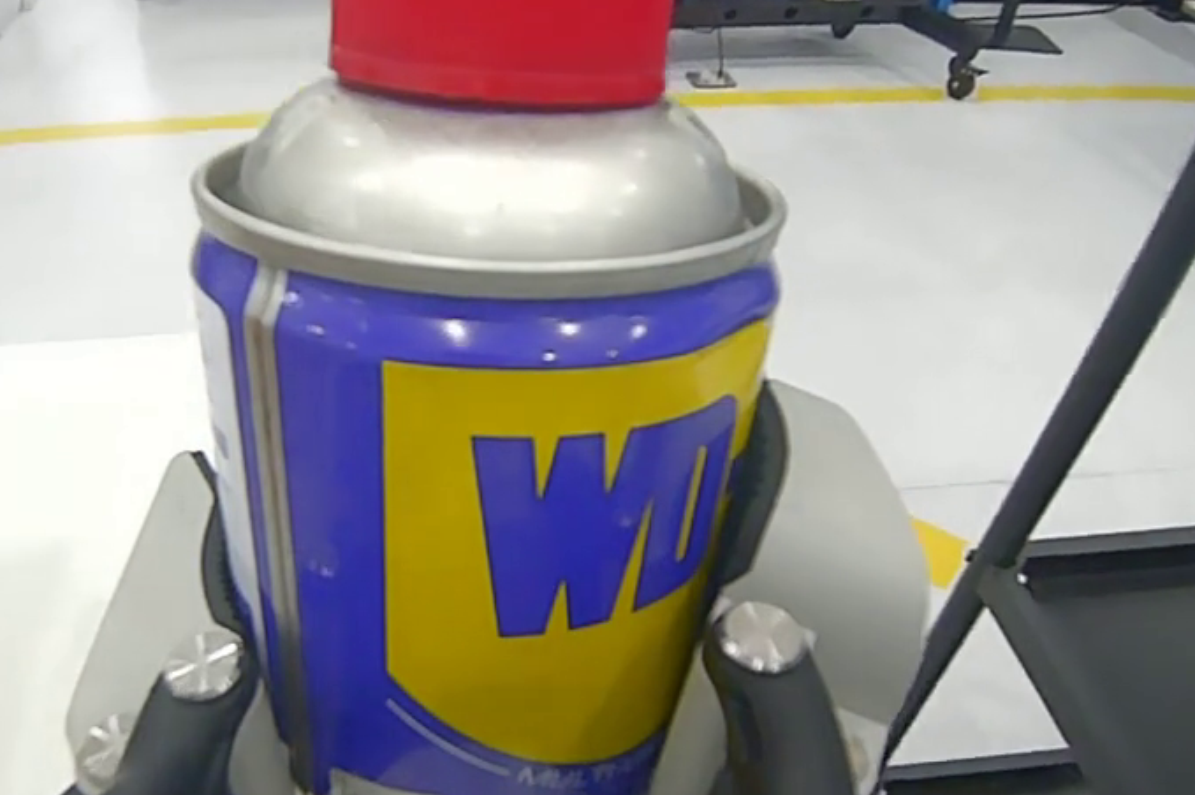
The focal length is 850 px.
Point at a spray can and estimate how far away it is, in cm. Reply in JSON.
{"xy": [490, 284], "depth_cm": 6.9}
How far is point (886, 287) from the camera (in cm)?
158.4
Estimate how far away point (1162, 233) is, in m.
0.391
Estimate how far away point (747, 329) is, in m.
0.079
